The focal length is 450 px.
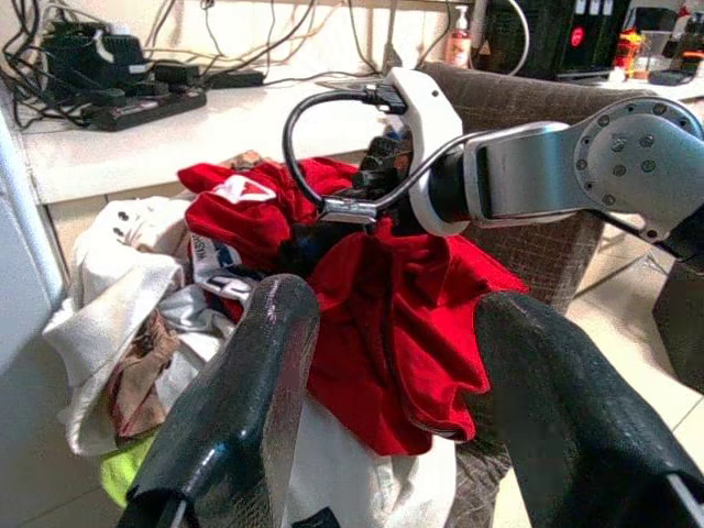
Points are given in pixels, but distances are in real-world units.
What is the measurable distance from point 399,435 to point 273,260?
0.164m

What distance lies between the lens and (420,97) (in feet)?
0.938

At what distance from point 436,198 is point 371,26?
1.037m

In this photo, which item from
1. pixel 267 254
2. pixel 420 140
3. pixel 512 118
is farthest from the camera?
pixel 512 118

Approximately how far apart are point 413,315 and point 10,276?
0.904ft

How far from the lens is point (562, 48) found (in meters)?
1.072

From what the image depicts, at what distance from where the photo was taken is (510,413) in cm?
8.6

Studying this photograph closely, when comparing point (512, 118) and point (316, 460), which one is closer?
point (316, 460)

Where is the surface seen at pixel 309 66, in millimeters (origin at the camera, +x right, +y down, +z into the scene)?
(-115, -505, 1105)

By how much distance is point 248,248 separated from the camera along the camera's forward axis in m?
0.345

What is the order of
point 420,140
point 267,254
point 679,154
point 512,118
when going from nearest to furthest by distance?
1. point 679,154
2. point 420,140
3. point 267,254
4. point 512,118

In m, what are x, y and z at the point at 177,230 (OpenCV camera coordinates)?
(-0.146, -0.032, 0.365)

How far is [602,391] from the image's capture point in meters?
0.063

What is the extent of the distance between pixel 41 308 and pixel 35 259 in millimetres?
38

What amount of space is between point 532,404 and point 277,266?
29.9 cm

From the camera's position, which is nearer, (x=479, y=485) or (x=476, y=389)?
(x=476, y=389)

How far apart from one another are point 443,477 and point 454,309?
14.4 centimetres

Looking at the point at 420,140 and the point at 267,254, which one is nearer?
the point at 420,140

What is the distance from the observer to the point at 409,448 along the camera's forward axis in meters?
0.321

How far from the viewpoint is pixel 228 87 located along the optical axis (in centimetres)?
96.2

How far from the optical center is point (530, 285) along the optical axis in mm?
553

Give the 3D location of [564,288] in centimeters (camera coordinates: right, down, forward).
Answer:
(25.1, 2.4, 53.4)

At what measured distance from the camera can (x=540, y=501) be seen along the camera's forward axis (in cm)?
7.2
